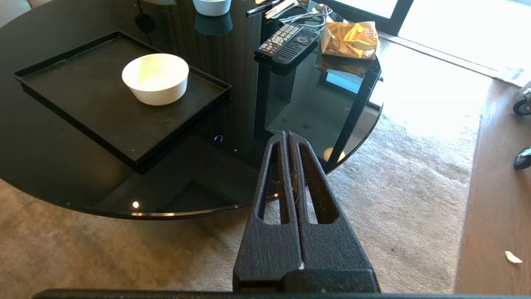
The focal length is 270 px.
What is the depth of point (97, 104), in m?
0.503
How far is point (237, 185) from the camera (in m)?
0.414
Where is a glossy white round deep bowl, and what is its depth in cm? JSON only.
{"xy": [155, 73], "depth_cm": 54.7}
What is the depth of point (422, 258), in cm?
83.0
